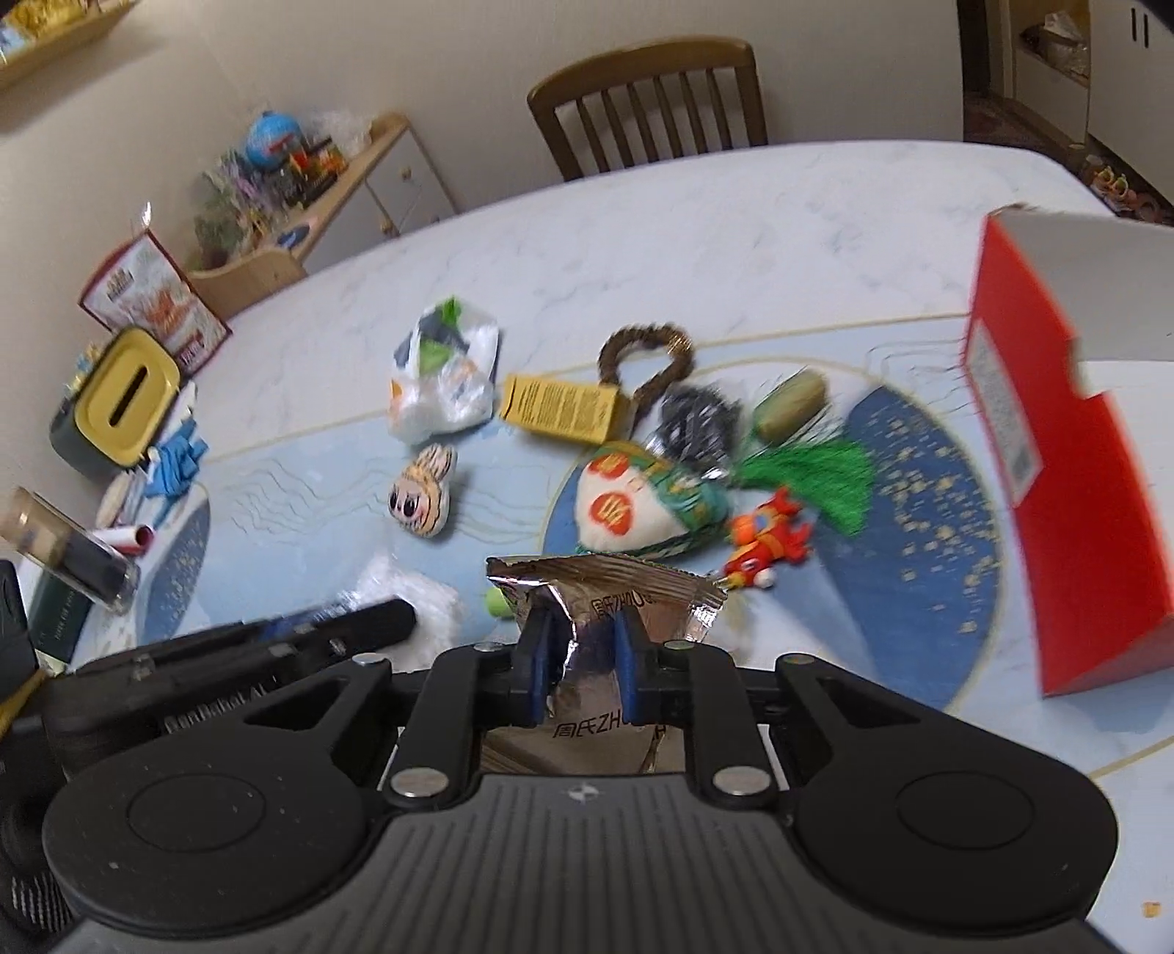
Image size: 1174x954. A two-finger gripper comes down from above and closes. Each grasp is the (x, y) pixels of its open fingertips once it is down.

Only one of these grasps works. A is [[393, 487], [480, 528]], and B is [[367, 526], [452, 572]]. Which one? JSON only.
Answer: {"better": "A", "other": "misses"}

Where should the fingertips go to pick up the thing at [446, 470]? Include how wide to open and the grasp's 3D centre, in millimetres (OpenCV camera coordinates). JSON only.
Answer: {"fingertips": [[394, 532], [481, 465]], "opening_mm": 71, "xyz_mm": [-92, 6, 340]}

